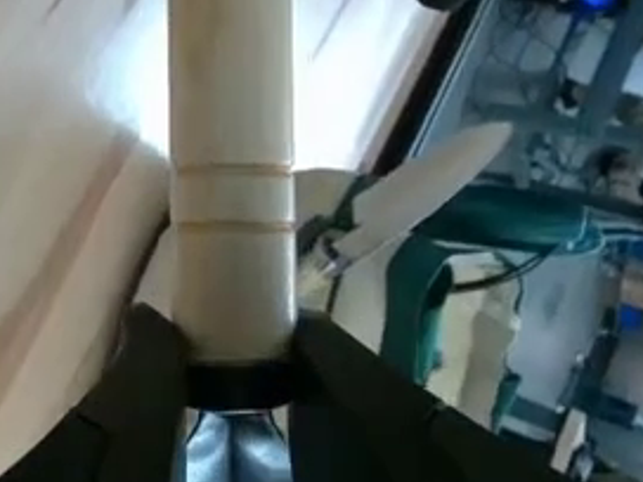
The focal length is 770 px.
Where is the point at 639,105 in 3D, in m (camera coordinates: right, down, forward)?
(1.357, -0.597, 3.650)

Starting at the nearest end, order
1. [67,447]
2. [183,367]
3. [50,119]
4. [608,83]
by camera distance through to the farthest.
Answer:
[67,447] < [183,367] < [50,119] < [608,83]

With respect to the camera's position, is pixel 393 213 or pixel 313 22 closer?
pixel 393 213

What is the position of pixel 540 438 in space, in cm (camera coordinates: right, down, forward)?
(84.7, 78.6, 330.2)

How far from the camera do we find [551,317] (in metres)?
5.327

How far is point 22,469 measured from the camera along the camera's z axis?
6.1 centimetres

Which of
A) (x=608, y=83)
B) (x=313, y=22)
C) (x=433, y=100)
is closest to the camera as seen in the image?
(x=313, y=22)

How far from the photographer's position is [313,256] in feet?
0.961

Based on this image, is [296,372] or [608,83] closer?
[296,372]

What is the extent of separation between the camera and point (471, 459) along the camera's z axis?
69 millimetres

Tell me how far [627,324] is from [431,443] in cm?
543.0

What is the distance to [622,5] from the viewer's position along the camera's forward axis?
3.501 metres

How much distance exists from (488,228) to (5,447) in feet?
0.688

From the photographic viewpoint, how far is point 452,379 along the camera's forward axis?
0.354 metres

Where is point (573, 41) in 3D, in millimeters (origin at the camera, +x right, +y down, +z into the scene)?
(1104, -901, 3699)

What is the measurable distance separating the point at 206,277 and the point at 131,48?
0.744 feet

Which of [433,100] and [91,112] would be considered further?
[433,100]

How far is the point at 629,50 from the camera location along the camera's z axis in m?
3.516

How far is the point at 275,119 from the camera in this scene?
10.6 cm

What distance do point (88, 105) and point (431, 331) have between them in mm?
155

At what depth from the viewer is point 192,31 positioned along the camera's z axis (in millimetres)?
105

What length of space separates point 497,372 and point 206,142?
0.881ft

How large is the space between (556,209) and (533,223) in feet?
0.034
